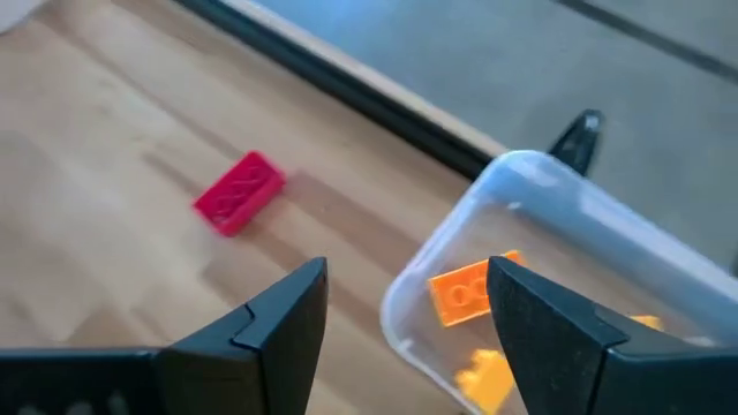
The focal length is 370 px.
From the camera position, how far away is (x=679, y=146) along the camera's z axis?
4.005 feet

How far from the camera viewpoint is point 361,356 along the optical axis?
26.1cm

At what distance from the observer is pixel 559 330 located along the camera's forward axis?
0.07 metres

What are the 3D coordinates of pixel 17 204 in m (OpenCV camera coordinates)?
(-0.299, -0.004, 0.309)

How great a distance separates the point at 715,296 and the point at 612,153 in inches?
45.86

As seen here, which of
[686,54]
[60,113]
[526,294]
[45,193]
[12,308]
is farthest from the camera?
[686,54]

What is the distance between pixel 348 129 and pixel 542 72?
49.66 inches

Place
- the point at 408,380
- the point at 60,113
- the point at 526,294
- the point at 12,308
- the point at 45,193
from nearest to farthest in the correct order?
the point at 526,294
the point at 408,380
the point at 12,308
the point at 45,193
the point at 60,113

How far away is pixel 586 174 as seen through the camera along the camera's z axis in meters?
0.27

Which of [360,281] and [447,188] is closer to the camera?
[360,281]

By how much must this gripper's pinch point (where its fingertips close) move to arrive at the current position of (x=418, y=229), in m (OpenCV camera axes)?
(0.022, -0.002, 0.183)

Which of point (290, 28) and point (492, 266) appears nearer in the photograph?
point (492, 266)

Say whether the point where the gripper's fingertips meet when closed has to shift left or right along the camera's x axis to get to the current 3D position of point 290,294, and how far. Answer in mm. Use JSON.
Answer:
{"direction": "left", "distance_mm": 29}

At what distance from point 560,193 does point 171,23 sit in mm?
394

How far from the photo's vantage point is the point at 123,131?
331mm

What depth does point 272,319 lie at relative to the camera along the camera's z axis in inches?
2.70

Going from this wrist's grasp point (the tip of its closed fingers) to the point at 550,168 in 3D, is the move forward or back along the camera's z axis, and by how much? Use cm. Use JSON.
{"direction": "forward", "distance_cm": 11.1}

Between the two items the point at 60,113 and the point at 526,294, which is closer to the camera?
the point at 526,294

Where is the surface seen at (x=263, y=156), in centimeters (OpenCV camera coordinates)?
(-8.7, -4.1, 29.0)

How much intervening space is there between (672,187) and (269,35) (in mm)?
1330

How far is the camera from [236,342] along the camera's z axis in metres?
0.06

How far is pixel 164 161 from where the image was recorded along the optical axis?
0.32 meters

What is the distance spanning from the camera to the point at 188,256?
0.951 feet

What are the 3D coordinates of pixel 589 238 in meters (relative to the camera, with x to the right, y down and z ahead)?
(0.157, 0.021, 0.272)

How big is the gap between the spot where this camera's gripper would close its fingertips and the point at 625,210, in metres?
0.16

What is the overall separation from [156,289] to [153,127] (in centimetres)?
14.7

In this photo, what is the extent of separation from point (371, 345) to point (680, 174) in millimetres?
1363
